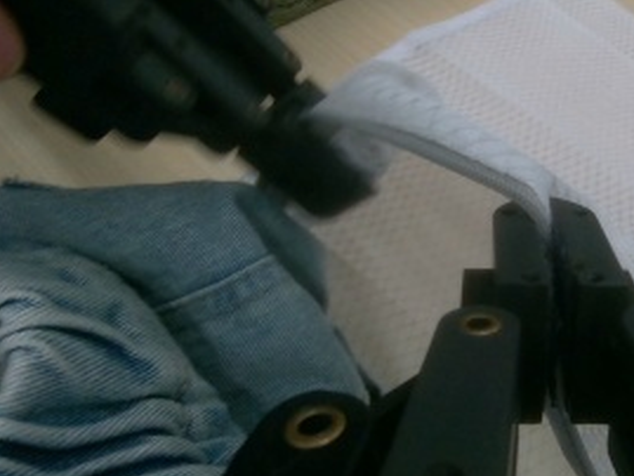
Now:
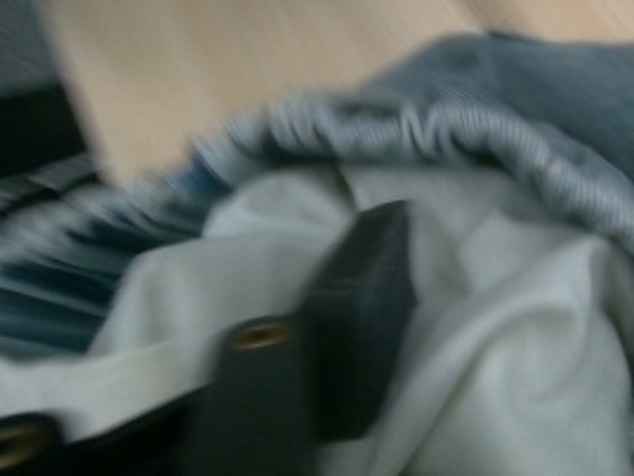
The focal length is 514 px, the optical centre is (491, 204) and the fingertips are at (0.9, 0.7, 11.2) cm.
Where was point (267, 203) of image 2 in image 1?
out of view
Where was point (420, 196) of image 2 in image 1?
out of view
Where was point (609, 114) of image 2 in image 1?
[97, 235]
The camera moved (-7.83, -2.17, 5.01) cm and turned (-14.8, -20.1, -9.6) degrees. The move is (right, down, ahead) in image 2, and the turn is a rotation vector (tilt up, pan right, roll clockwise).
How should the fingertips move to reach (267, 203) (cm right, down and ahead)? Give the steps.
In image 1: out of view, so can't triangulate
Depth ~ 11.2 cm
Right of the camera = (x - centre x) * depth / focal length = (267 - 491) * 11.2 / 514 = -4.9 cm
Down from the camera = (y - centre y) * depth / focal length = (203 - 204) * 11.2 / 514 = 0.0 cm
Offset = (right, down, depth) - fingertips = (-4.9, 0.0, 11.2) - (0.9, 0.7, 11.2) = (-5.8, -0.7, 0.0) cm
Is that point where the fingertips would close? no
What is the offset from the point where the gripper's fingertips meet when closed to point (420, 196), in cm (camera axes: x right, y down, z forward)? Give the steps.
In image 1: out of view, so can't triangulate
Depth ~ 11.5 cm
Right of the camera = (x - centre x) * depth / focal length = (420 - 491) * 11.5 / 514 = -1.6 cm
Down from the camera = (y - centre y) * depth / focal length = (196 - 204) * 11.5 / 514 = -0.2 cm
Offset = (right, down, depth) - fingertips = (-1.6, -0.2, 11.5) - (0.9, 0.7, 11.2) = (-2.5, -0.9, 0.3) cm
Is that point where the fingertips would close? maybe
